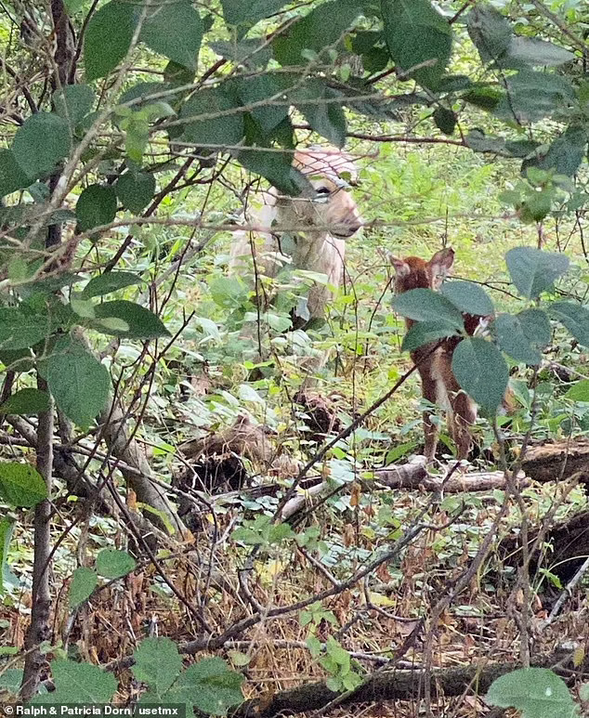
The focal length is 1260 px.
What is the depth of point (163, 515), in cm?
338.1
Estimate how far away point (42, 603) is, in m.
2.761
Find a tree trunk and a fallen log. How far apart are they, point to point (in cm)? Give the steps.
Tree trunk: at (40, 557), depth ≈ 278.8 cm
Fallen log: at (387, 688), depth ≈ 290.1 cm
Gap across the image ≈ 83.9 cm
Depth gap = 290.1 - 278.8 = 11.3 cm
Straight-line distance = sqrt(gap across the image^2 + depth gap^2) = sqrt(83.9^2 + 11.3^2) = 84.7 cm
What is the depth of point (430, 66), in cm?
242.9
